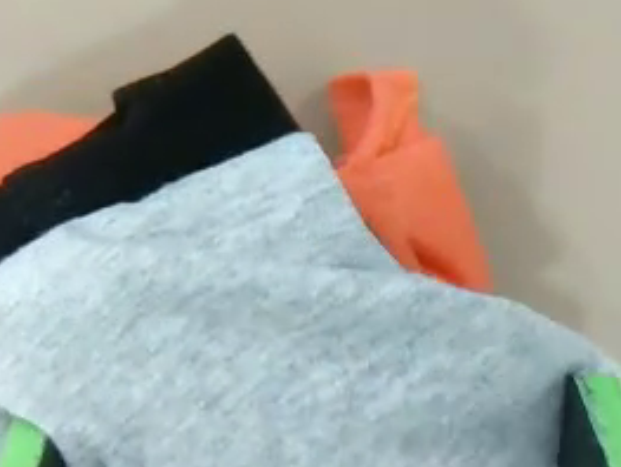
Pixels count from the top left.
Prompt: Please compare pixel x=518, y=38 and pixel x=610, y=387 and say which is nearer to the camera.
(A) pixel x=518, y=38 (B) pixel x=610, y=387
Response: B

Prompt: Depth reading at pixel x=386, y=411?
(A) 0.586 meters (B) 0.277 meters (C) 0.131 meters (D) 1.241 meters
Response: C

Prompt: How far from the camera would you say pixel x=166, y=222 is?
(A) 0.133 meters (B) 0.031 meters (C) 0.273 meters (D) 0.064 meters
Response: A

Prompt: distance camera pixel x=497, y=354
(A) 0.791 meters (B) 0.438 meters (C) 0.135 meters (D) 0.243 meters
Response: C

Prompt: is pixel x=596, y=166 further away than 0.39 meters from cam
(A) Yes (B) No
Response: B

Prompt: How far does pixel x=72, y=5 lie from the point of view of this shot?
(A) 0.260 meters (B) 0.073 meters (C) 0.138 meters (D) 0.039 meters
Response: A

